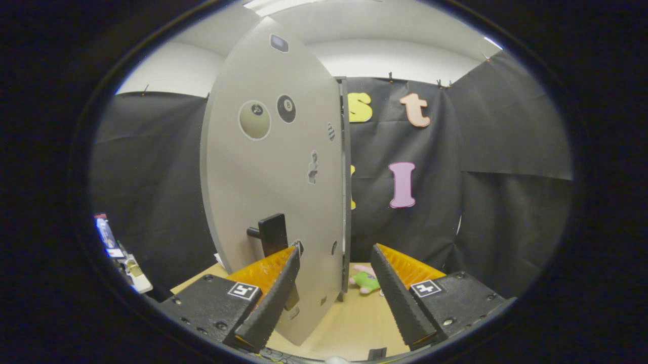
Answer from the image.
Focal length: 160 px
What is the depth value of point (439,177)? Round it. 0.85 m
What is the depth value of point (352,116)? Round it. 0.93 m
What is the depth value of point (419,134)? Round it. 0.86 m
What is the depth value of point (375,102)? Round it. 0.90 m
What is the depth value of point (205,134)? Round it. 0.11 m
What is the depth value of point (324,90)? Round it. 0.33 m
